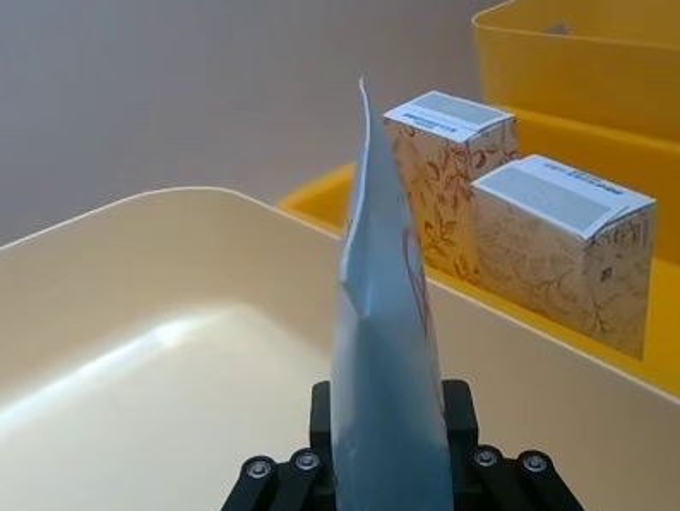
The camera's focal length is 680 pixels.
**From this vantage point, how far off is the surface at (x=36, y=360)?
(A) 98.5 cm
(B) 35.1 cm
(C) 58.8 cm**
(B)

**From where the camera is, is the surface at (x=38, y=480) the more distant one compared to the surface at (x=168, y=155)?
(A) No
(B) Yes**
(A)

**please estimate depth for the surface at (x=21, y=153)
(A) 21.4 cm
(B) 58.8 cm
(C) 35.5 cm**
(C)

